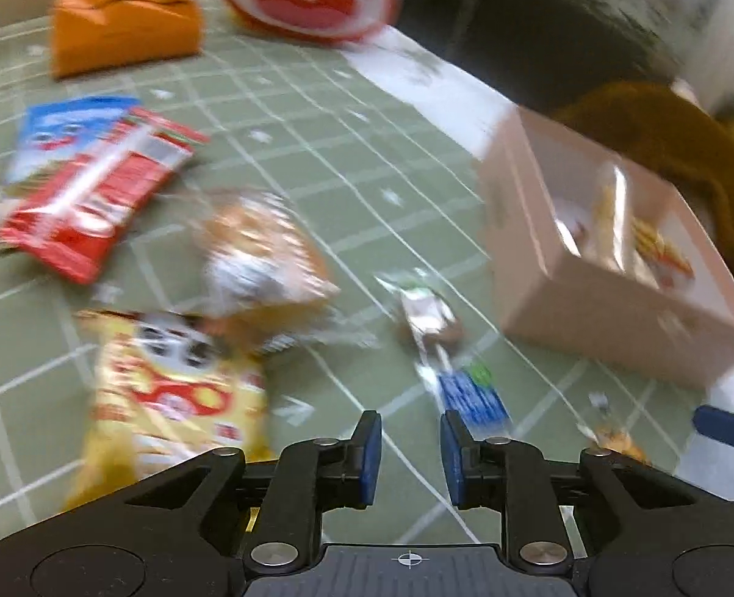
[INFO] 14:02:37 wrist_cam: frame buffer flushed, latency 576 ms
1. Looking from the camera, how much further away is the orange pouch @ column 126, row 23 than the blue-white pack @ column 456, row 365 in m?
0.086 m.
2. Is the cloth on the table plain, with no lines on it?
No, the cloth has a pattern of pale crossing lines.
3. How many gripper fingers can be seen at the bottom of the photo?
Two gripper fingers can be seen.
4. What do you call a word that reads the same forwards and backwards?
A palindrome
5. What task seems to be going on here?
The gripper seems to be picking up small packaged snacks from a table, perhaps to put them in the box.
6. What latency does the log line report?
The log line reports a latency of 576 ms.
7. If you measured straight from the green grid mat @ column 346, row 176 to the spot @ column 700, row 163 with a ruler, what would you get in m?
0.668 m.
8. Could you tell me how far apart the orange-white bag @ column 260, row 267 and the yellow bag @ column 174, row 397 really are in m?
0.066 m.
